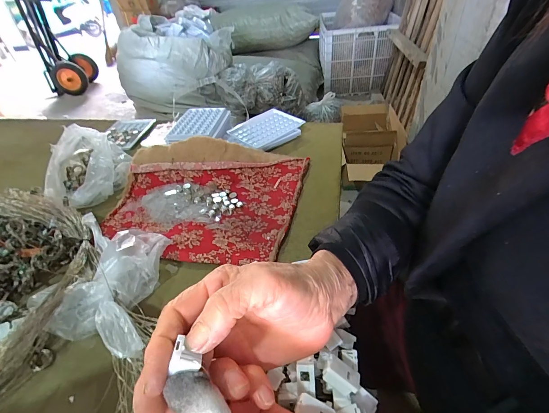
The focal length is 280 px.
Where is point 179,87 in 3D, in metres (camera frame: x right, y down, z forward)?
(-0.486, -0.609, 1.463)

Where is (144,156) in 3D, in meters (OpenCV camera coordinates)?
(-0.218, -0.084, 0.478)

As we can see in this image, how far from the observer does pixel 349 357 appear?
24.6 cm

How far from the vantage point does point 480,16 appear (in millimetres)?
966

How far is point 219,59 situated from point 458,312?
163.0cm

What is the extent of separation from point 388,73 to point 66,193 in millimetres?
2685

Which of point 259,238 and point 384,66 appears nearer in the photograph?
point 259,238

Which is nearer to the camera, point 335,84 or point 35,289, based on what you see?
point 35,289

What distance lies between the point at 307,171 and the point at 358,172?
0.99 meters

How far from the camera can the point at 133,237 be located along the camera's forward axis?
317mm

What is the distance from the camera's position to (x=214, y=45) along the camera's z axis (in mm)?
1509

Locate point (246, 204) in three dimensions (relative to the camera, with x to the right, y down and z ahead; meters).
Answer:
(-0.040, -0.002, 0.415)

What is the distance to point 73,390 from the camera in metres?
0.25

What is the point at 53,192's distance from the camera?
45.3 cm

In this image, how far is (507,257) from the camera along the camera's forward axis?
183mm

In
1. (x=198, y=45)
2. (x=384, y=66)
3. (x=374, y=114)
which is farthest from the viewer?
(x=384, y=66)

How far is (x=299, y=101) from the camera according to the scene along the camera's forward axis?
1.74m

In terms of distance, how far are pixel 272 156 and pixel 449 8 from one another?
1257 millimetres

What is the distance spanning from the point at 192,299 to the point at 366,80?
2.85 metres

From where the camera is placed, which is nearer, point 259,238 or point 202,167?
point 259,238

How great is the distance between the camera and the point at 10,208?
1.252ft

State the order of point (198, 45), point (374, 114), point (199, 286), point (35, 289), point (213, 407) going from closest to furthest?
point (213, 407)
point (199, 286)
point (35, 289)
point (198, 45)
point (374, 114)

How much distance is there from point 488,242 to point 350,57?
106.46 inches
